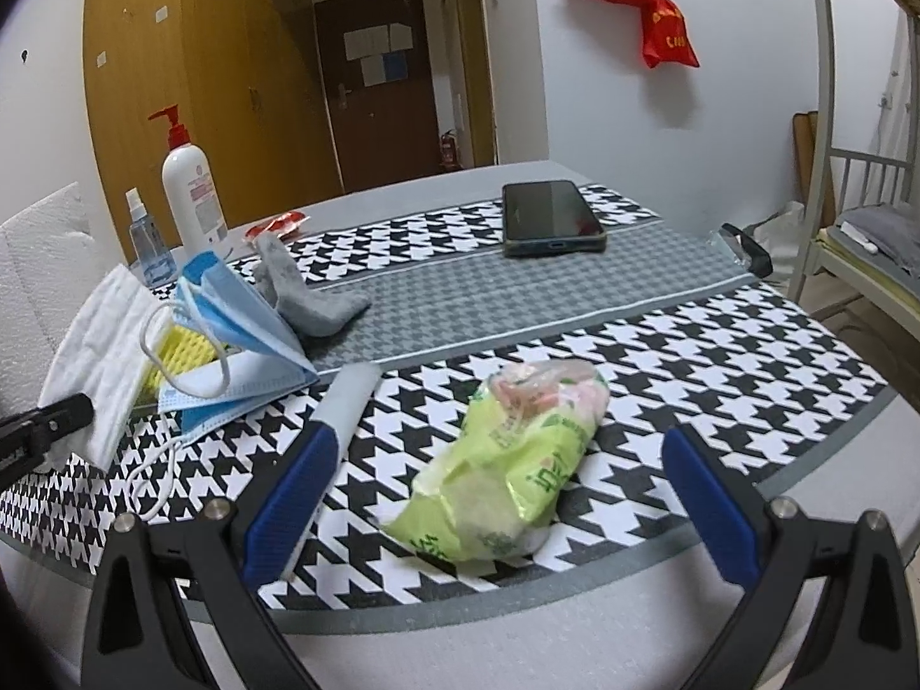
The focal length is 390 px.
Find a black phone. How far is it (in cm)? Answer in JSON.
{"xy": [546, 216], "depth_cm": 31.6}
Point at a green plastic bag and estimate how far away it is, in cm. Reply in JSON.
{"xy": [482, 501], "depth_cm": 9.5}
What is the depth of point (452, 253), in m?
0.299
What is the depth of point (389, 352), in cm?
20.1
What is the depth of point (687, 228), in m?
1.548
